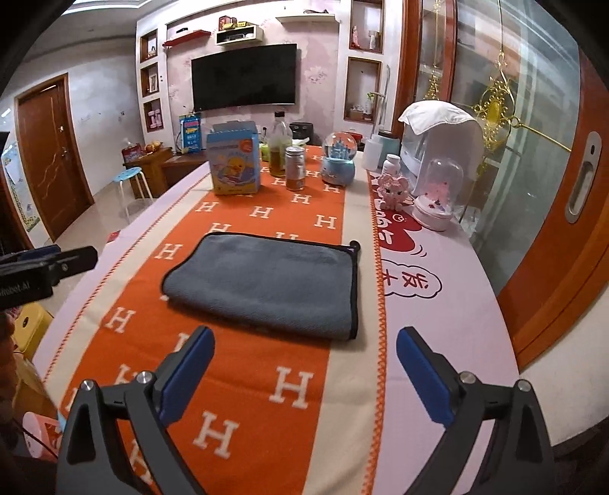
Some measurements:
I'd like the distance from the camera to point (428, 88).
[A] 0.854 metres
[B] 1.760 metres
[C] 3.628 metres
A
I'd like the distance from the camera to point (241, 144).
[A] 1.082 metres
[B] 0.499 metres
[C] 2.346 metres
B
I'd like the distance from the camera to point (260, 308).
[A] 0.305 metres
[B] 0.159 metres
A
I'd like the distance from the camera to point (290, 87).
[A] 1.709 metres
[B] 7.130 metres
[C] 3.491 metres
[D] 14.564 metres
A
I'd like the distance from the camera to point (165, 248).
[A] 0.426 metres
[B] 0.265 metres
A
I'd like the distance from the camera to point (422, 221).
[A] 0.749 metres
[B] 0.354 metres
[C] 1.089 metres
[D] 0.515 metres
D
